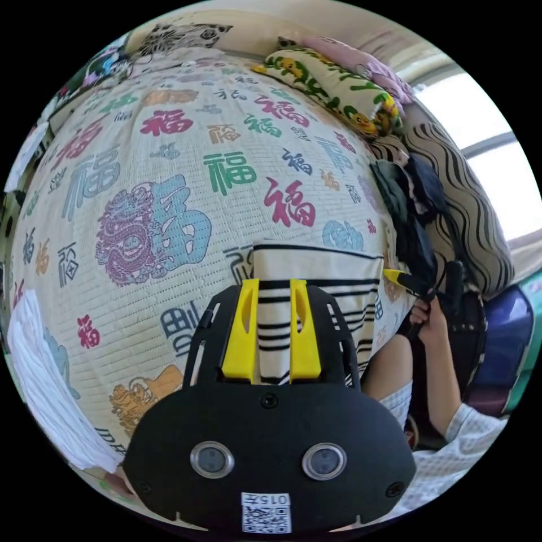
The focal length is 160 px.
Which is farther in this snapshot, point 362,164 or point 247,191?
point 362,164

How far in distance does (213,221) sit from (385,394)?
64.9 cm

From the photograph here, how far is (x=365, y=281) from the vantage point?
338 mm

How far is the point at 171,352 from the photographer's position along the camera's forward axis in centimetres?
19.5

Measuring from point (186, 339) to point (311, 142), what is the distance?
64.6cm

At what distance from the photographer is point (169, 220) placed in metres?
0.220

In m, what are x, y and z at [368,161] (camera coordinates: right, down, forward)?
(0.531, -0.640, 0.644)

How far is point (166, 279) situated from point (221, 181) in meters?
0.207

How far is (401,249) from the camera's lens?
428 millimetres

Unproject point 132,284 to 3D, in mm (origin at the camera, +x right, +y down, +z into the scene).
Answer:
(-214, 13, 184)

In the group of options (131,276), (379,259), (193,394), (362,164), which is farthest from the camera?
(362,164)

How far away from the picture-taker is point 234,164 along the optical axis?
0.284 m

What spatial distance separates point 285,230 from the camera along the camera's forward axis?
0.306 metres

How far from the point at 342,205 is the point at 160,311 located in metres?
0.497

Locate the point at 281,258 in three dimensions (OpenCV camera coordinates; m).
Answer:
(0.013, -0.029, 0.259)

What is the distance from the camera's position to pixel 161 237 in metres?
0.211

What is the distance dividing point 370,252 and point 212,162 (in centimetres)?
48.3

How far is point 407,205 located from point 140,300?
0.983m

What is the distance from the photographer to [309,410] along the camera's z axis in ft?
0.139

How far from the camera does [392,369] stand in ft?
1.256

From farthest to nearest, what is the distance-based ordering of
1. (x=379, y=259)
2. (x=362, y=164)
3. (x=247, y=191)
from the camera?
(x=362, y=164) → (x=379, y=259) → (x=247, y=191)

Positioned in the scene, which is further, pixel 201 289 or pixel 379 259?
pixel 379 259

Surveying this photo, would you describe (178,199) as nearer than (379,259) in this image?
Yes
